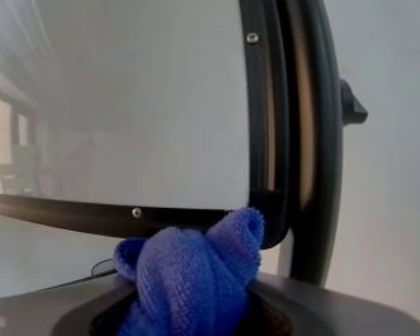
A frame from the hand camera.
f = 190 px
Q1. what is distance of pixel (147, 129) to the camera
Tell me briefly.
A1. Somewhere near 0.108 m.

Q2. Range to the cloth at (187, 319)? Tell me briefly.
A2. 0.056 m, roughly.

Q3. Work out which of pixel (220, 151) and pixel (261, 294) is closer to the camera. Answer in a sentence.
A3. That's pixel (261, 294).

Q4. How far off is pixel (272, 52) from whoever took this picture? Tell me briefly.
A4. Depth: 0.080 m.

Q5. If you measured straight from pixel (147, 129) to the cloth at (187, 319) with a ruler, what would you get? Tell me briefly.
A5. ~0.096 m

